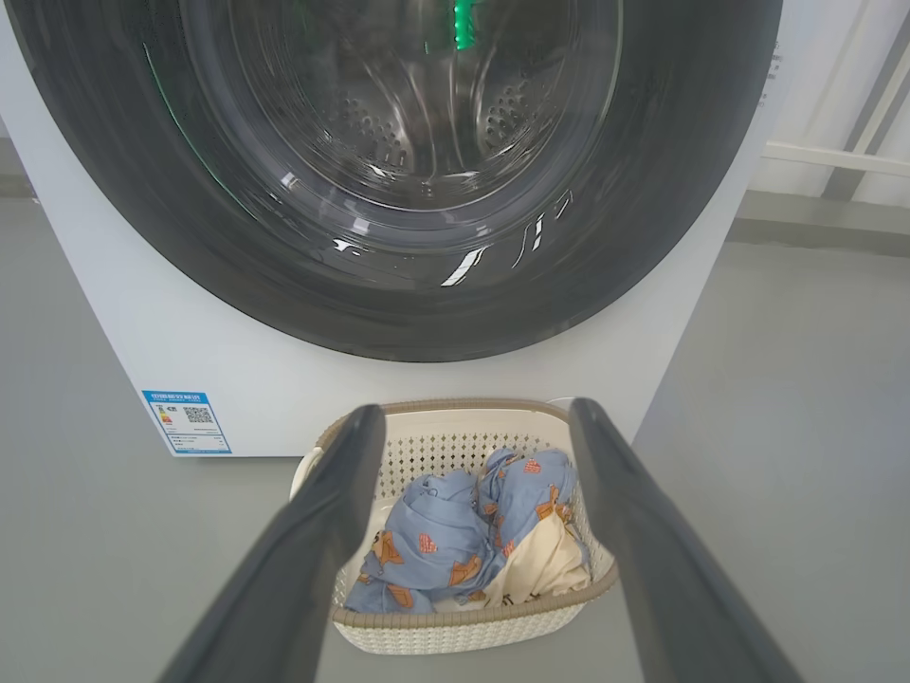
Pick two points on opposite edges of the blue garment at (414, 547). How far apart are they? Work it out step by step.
Real span ≈ 13.0 cm
Endpoints: (362, 566), (486, 522)
Span in the image = √((486 − 362)² + (566 − 522)²) = 132 px
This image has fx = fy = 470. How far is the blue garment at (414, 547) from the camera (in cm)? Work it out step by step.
Distance = focal length × real span / span in the image = 470 × 13.0 / 132 = 46.3 cm
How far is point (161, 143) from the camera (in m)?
0.32
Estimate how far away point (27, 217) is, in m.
0.99
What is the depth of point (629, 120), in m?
0.34
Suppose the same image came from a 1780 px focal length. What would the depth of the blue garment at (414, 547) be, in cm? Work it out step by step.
Distance = focal length × real span / span in the image = 1780 × 13.0 / 132 = 175.3 cm
